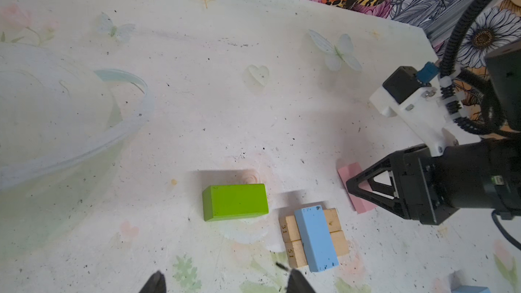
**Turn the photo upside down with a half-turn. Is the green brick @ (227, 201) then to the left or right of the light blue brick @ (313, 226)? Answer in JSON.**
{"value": "right"}

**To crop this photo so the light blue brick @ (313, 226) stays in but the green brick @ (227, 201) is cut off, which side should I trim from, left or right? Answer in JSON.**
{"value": "left"}

